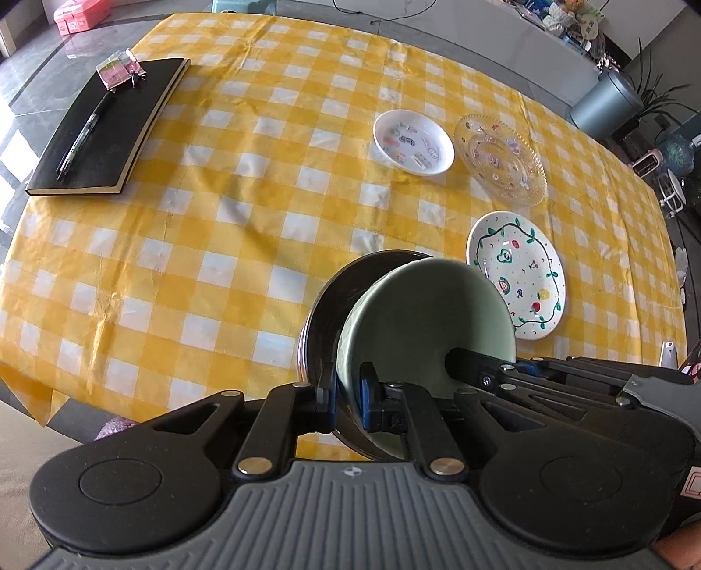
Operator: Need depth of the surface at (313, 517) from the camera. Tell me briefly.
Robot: The camera is separated from the surface at (313, 517) by 4.6 cm.
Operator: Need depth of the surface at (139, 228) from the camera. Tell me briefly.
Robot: The camera is separated from the surface at (139, 228) by 25.0 cm.
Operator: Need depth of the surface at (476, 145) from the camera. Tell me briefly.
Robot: The camera is separated from the surface at (476, 145) by 37.0 cm.
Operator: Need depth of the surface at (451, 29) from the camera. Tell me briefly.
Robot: The camera is separated from the surface at (451, 29) by 106.5 cm.
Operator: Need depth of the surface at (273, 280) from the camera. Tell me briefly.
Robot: The camera is separated from the surface at (273, 280) by 26.8 cm.
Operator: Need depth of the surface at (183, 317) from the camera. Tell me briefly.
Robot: The camera is separated from the surface at (183, 317) by 24.2 cm.
